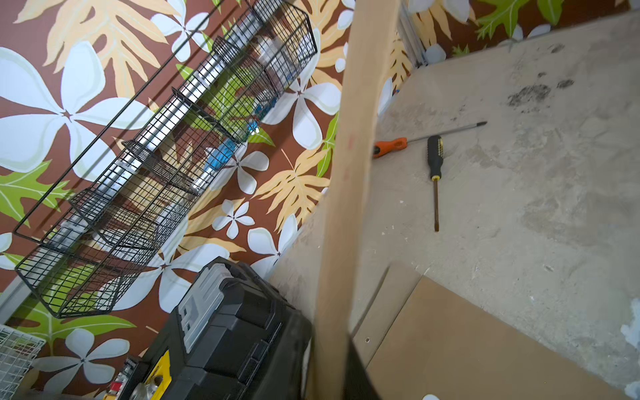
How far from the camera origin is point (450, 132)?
1.515 ft

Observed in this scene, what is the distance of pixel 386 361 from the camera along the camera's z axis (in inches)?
12.03

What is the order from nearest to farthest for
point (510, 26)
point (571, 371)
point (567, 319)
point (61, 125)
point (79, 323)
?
point (571, 371) < point (567, 319) < point (61, 125) < point (79, 323) < point (510, 26)

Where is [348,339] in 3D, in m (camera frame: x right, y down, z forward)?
(0.010, 0.042, 0.070)

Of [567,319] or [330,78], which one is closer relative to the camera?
[567,319]

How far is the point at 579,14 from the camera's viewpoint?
0.447 m

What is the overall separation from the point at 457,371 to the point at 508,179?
263 millimetres

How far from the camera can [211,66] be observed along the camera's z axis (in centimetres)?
43.7

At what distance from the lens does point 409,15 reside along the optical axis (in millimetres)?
659

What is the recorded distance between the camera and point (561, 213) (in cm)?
27.8

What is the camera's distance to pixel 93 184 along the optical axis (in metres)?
0.389

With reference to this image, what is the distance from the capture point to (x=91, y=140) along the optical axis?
0.398 metres

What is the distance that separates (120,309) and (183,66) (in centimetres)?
49.7

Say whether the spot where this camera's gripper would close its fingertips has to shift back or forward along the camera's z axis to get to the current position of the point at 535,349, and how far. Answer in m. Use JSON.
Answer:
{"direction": "forward", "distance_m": 0.134}

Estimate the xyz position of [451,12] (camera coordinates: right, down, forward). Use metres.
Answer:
(0.350, -0.452, 0.588)

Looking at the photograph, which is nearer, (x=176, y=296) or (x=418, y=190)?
(x=418, y=190)

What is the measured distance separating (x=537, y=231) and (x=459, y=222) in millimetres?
89

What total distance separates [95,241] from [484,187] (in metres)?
0.705

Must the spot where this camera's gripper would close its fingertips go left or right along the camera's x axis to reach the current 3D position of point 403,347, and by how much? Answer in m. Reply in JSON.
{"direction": "right", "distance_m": 0.116}

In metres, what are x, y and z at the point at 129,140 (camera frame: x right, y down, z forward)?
(-0.333, -0.094, 0.397)

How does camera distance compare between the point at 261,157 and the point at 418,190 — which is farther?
the point at 261,157

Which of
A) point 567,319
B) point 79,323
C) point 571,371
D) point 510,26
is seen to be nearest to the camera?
point 571,371

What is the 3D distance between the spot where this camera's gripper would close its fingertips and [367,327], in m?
0.303

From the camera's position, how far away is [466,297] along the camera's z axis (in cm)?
29.4

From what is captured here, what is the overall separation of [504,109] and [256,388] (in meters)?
0.612

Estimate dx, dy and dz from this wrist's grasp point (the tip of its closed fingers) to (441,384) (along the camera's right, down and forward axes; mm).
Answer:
(143, 153, 164)

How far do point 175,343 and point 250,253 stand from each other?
272mm
